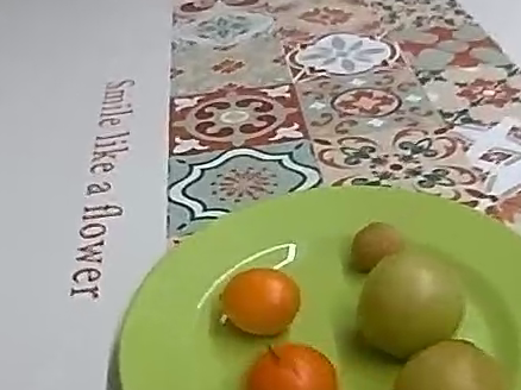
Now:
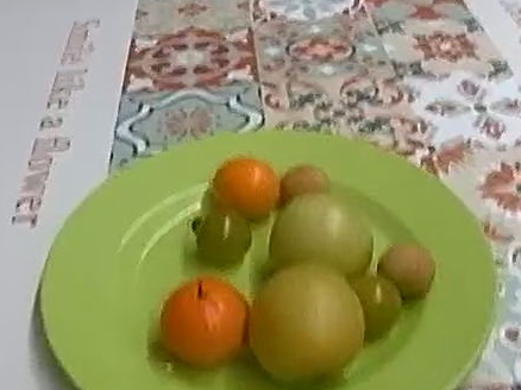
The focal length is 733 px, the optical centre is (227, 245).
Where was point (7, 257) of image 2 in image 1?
[71, 332]
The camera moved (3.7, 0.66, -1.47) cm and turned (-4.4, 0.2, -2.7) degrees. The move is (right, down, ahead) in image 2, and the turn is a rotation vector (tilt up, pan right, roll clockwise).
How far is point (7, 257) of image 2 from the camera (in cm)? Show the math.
Same point in image 1: (71, 332)
Lens distortion: too large to triangulate
Depth by eye ≈ 39.3 cm
